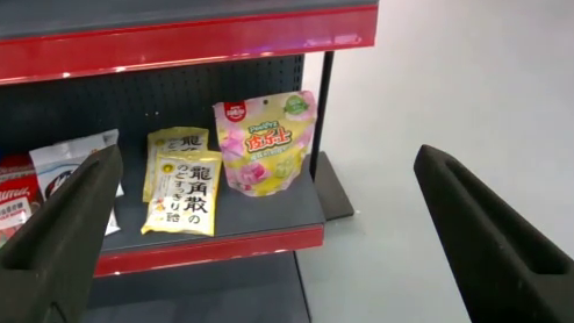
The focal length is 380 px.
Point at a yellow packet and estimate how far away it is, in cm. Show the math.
Location: (187, 170)
Opposite edges: (153, 189), (215, 196)
Size in pixels = sqrt((215 - 153)**2 + (196 - 189)**2) = 62 px
Physical size ~ 11.9 cm
Depth = focal length * physical size / size in pixels = 380 * 11.9 / 62 = 72.9 cm
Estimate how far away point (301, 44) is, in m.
0.389
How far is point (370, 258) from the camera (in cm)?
121.6
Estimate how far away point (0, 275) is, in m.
0.075
